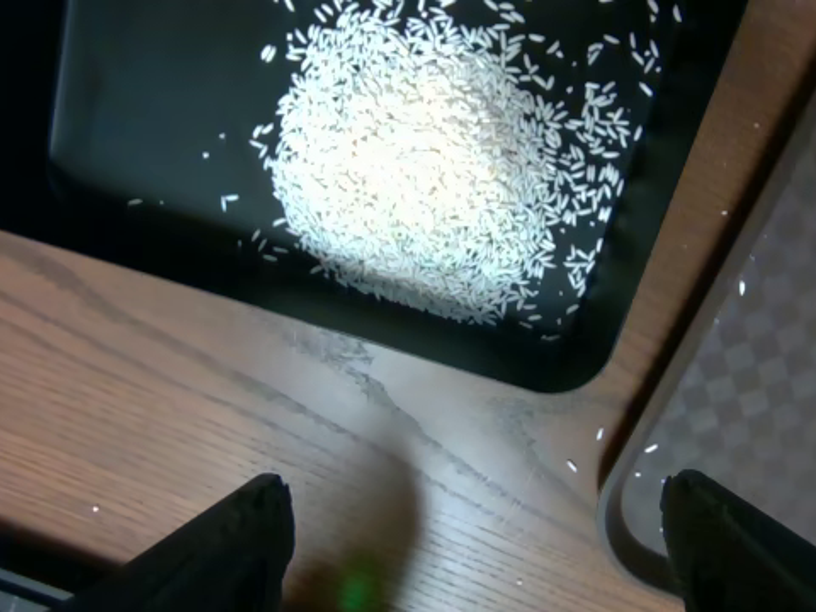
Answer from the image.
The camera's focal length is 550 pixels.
Q1. Horizontal alignment with the black tray @ (97,87) requires moving which way, left or right?
A1. left

Q2. Along the tool's up/down axis, how far is the black tray @ (97,87) from the gripper's pointing line, in cm? No need to be exact. Number only. Positive means up.
A2. 5

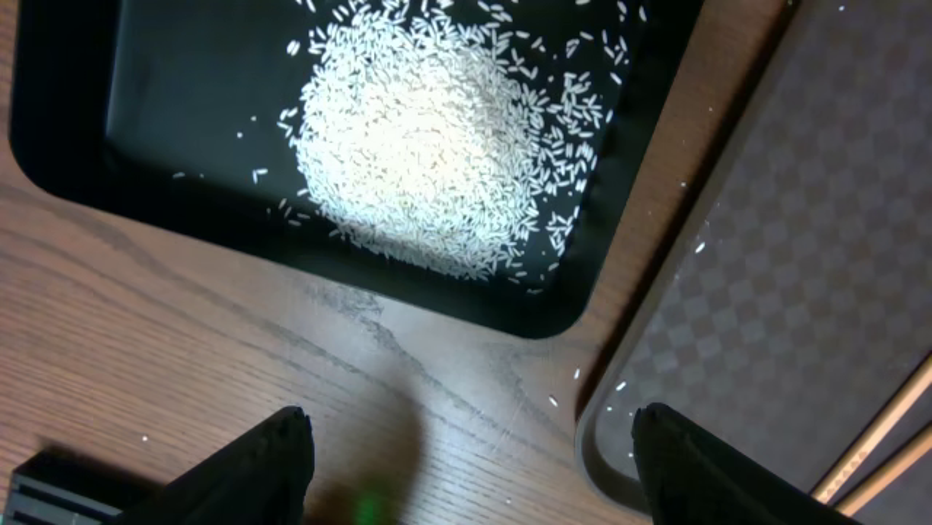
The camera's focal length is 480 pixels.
Q3. Horizontal alignment with the black tray @ (140,107) requires moving which way, left or right?
A3. left

Q4. Along the tool's up/down axis, how far is the black tray @ (140,107) from the gripper's pointing line, in cm? No need to be exact. Number only. Count up as positive.
A4. 4

